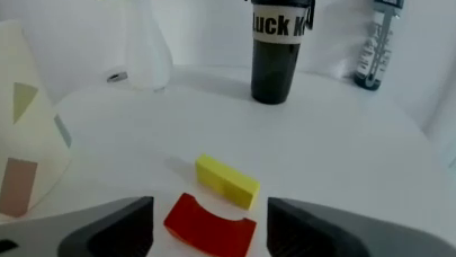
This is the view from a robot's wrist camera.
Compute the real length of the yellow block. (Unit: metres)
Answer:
Around 0.060 m.
